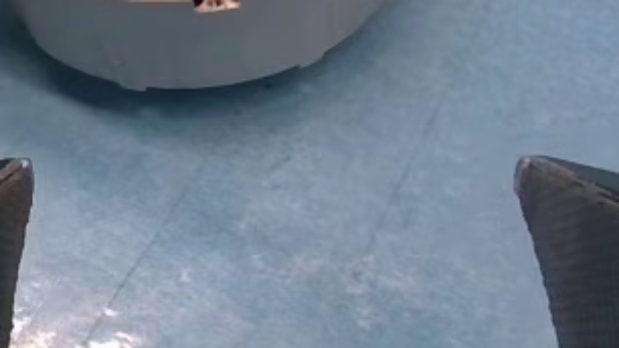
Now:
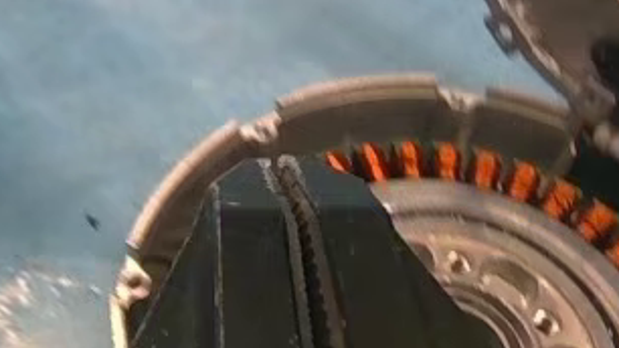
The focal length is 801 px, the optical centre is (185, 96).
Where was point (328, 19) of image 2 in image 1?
out of view
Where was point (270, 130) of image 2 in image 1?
out of view
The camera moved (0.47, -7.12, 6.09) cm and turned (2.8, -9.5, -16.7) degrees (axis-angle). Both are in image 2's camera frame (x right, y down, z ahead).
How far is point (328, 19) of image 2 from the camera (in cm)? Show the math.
In image 1: out of view, so can't triangulate
Depth by eye ≈ 19.6 cm
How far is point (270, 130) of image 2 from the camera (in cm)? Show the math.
In image 1: out of view, so can't triangulate
Depth by eye ≈ 13.5 cm
